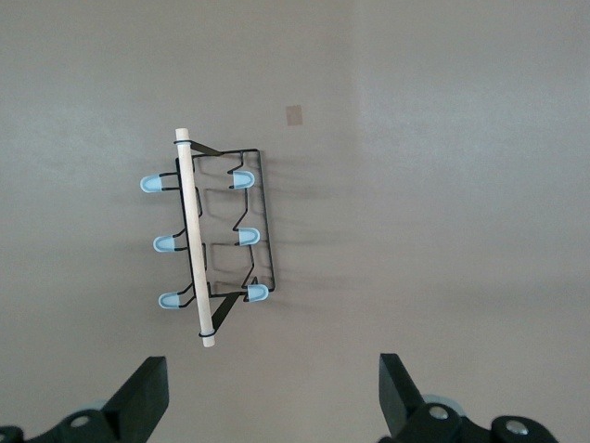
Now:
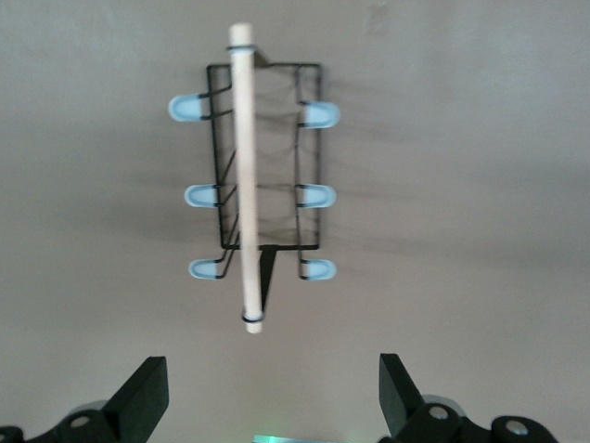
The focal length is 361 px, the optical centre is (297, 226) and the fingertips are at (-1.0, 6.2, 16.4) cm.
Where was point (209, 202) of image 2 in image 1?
[171, 248]
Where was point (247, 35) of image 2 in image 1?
[186, 133]
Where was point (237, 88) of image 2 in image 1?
[181, 166]
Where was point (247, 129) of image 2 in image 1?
[189, 191]
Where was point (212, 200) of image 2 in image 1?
[173, 246]
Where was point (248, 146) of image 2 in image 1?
[190, 202]
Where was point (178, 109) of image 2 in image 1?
[147, 184]
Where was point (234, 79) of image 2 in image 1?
[180, 161]
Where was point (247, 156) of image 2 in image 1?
[190, 209]
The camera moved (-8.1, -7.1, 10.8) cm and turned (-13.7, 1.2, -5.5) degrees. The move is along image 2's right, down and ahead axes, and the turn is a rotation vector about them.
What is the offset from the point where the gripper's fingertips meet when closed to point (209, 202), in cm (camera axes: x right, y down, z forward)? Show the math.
Match in image 1: (171, 248)
Lens distortion: small
With the camera's turn undone = (171, 248) rotated by (13.7, -1.2, 5.5) degrees = (163, 148)
Parallax in y = 148 − 202 = -54 px
Pixels from centre = 148 − 226 = -78 px
Depth = (focal length × move down − pixels from centre × move ahead) ÷ parallax = (361 × (-7.1) − (-78) × 10.8) ÷ (-54) = (-2563.1 − (-842.4)) ÷ (-54) = -1720.7 ÷ (-54) = 31.9 cm
Right of the camera ≈ -7.9 cm
Down from the camera ≈ -2.0 cm
From the fingertips = (right, down, depth) − fingertips = (-7.9, -2.0, 31.9) − (-1.0, 6.2, 16.4) = (-6.9, -8.2, 15.5) cm
Would the fingertips close on that exact spot? no
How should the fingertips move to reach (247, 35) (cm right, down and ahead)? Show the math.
Match in image 1: (186, 133)
Lens distortion: small
With the camera's turn undone = (186, 133) rotated by (13.7, -1.2, 5.5) degrees = (181, 20)
Parallax in x = 181 − 247 = -66 px
Pixels from centre = 181 − 297 = -116 px
Depth = (focal length × move right − pixels from centre × move ahead) ÷ parallax = (361 × (-8.1) − (-116) × 10.8) ÷ (-66) = (-2924.1 − (-1252.8)) ÷ (-66) = -1671.3 ÷ (-66) = 25.3 cm
Right of the camera = (x − centre x) × depth ÷ focal length = (247 − 297) × 25.3 ÷ 361 = -3.5 cm
Down from the camera = (y − centre y) × depth ÷ focal length = (35 − 226) × 25.3 ÷ 361 = -13.4 cm
From the fingertips = (right, down, depth) − fingertips = (-3.5, -13.4, 25.3) − (-1.0, 6.2, 16.4) = (-2.5, -19.6, 8.9) cm
Would the fingertips close on that exact spot? no
